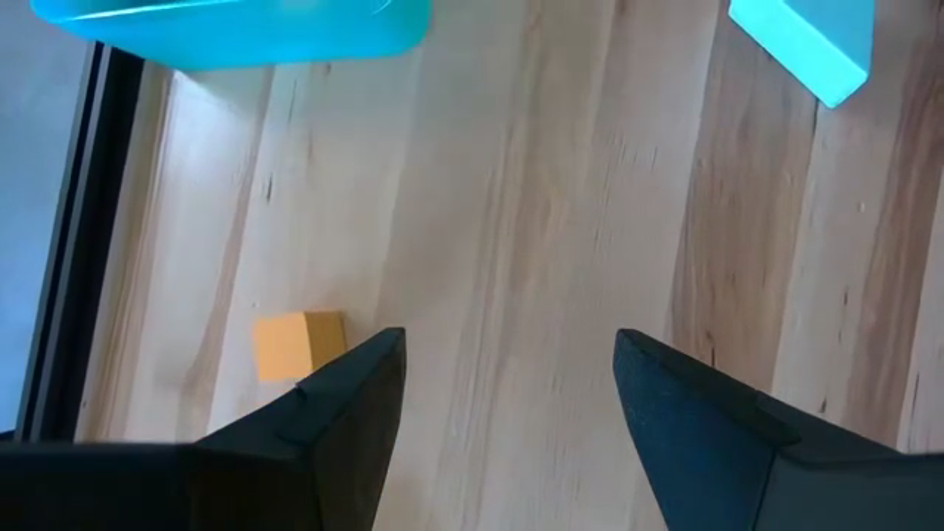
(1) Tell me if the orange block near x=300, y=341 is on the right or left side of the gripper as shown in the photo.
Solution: Left
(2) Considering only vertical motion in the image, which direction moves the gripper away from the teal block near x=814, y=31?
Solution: Down
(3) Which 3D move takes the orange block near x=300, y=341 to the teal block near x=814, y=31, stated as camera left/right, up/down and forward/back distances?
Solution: 20.2cm right, 11.8cm up and 4.6cm back
